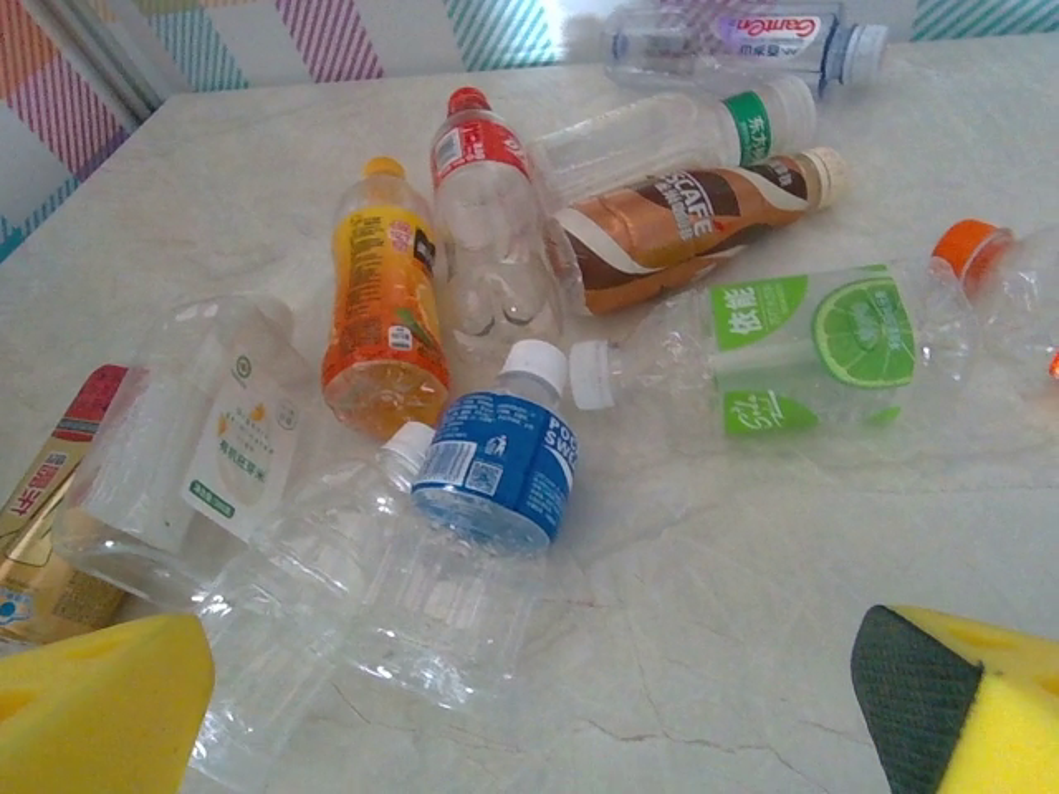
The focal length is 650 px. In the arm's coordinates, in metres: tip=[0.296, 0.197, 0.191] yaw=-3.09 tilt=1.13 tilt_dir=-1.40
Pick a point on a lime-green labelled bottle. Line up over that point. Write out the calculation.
Lime-green labelled bottle: pixel (811, 348)
Where the gripper would land: below the picture
Offset right in the picture: about 0.086 m
Offset up in the picture: about 0.144 m
Picture right, in the arm's axes = (cos(yaw), sin(yaw)) = (cos(-3.09), sin(-3.09)) = (-0.999, -0.052)
Picture up, in the arm's axes = (-sin(yaw), cos(yaw)) = (0.052, -0.999)
Move = offset right * picture right + offset up * picture up = 0.086 * (-0.999, -0.052) + 0.144 * (0.052, -0.999) = (-0.078, -0.148) m
Target = tip + move = (0.296, 0.197) + (-0.078, -0.148) = (0.218, 0.049) m
Distance to move = sqrt((-0.078)^2 + (-0.148)^2) = 0.167 m
Lined up already (within 0.02 m)? 0.167 >= 0.02, so no
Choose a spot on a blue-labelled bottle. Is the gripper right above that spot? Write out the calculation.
Blue-labelled bottle: pixel (498, 465)
Where the gripper would land: below the picture
Offset right in the picture: about -0.042 m
Offset up in the picture: about 0.107 m
Picture right, in the arm's axes = (cos(yaw), sin(yaw)) = (cos(-3.09), sin(-3.09)) = (-0.999, -0.052)
Picture up, in the arm's axes = (-sin(yaw), cos(yaw)) = (0.052, -0.999)
Move = offset right * picture right + offset up * picture up = -0.042 * (-0.999, -0.052) + 0.107 * (0.052, -0.999) = (0.048, -0.105) m
Target = tip + move = (0.296, 0.197) + (0.048, -0.105) = (0.344, 0.092) m
Distance to move = sqrt(0.048^2 + (-0.105)^2) = 0.115 m
Lined up (within 0.02 m)? 0.115 >= 0.02, so no
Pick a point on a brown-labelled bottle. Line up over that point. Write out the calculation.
Brown-labelled bottle: pixel (695, 224)
Where the gripper would land: below the picture
Offset right in the picture: about 0.055 m
Offset up in the picture: about 0.238 m
Picture right, in the arm's axes = (cos(yaw), sin(yaw)) = (cos(-3.09), sin(-3.09)) = (-0.999, -0.052)
Picture up, in the arm's axes = (-sin(yaw), cos(yaw)) = (0.052, -0.999)
Move = offset right * picture right + offset up * picture up = 0.055 * (-0.999, -0.052) + 0.238 * (0.052, -0.999) = (-0.043, -0.241) m
Target = tip + move = (0.296, 0.197) + (-0.043, -0.241) = (0.253, -0.044) m
Distance to move = sqrt((-0.043)^2 + (-0.241)^2) = 0.245 m
Lined up already (within 0.02 m)? 0.245 >= 0.02, so no
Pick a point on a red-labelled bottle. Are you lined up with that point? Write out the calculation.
Red-labelled bottle: pixel (482, 184)
Where the gripper would land: below the picture
Offset right in the picture: about -0.055 m
Offset up in the picture: about 0.297 m
Picture right, in the arm's axes = (cos(yaw), sin(yaw)) = (cos(-3.09), sin(-3.09)) = (-0.999, -0.052)
Picture up, in the arm's axes = (-sin(yaw), cos(yaw)) = (0.052, -0.999)
Move = offset right * picture right + offset up * picture up = -0.055 * (-0.999, -0.052) + 0.297 * (0.052, -0.999) = (0.070, -0.294) m
Target = tip + move = (0.296, 0.197) + (0.070, -0.294) = (0.366, -0.097) m
Distance to move = sqrt(0.070^2 + (-0.294)^2) = 0.302 m
Lined up (within 0.02 m)? 0.302 >= 0.02, so no
